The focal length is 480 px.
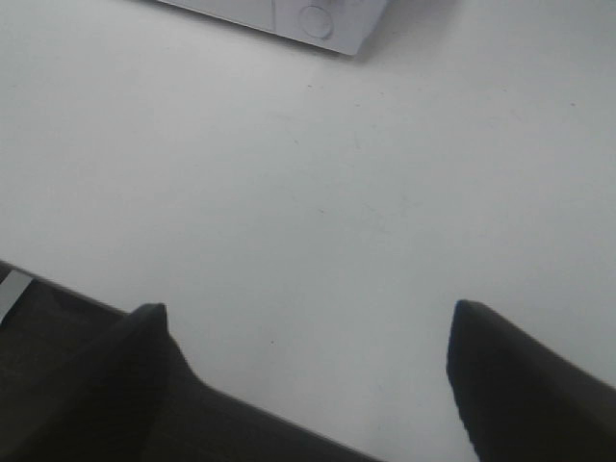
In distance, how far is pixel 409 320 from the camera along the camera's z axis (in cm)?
36.5

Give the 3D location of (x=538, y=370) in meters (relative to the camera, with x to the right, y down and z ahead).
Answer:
(0.040, 0.028, 0.085)

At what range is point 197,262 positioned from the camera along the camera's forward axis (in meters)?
0.391

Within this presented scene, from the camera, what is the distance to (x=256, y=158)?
447 mm

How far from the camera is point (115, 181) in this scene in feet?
1.419

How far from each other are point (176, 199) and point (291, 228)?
0.105 m

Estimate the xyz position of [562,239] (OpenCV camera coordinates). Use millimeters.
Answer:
(213, 23, 405)

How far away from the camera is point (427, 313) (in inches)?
14.49

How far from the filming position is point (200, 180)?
433mm

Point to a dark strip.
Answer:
[58,327]

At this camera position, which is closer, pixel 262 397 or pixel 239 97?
pixel 262 397

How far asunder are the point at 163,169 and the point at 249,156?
7.9cm

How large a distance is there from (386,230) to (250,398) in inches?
6.75

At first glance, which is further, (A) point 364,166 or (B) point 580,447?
(A) point 364,166

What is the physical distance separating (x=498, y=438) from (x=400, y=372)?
259mm

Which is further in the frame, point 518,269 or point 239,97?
point 239,97

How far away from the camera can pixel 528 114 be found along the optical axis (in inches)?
18.88

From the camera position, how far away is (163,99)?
19.08 inches
